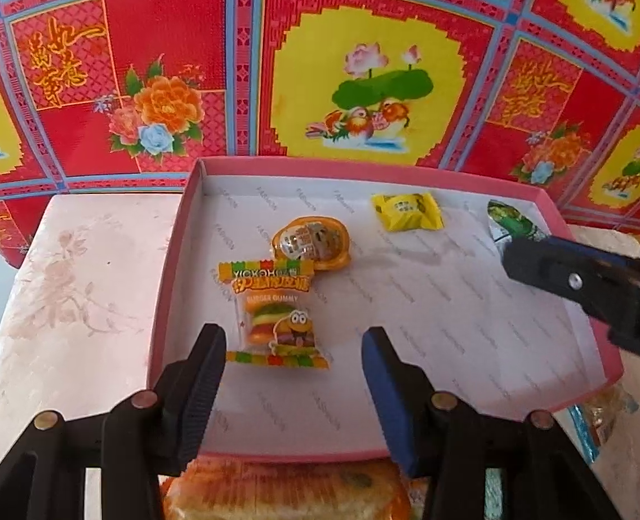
Checking: how far is point x=484, y=496 from my camera right now?
Answer:
49 mm
Depth to the orange jelly cup seen at x=312, y=243, please.
Answer:
193 mm
Length of the straight line joining the burger gummy pack seen at x=275, y=319 and the orange jelly cup seen at x=312, y=243?
Answer:
53 mm
Would you say the burger gummy pack seen at x=275, y=319 lies more than 400 mm from where the camera is? Answer yes or no.
Answer:
no
Does the camera see point x=90, y=451 from a shorter distance than point x=128, y=231? Answer yes or no.
Answer:
yes
Please estimate how far point x=299, y=303 lies from point x=128, y=231.
Answer:
124 mm
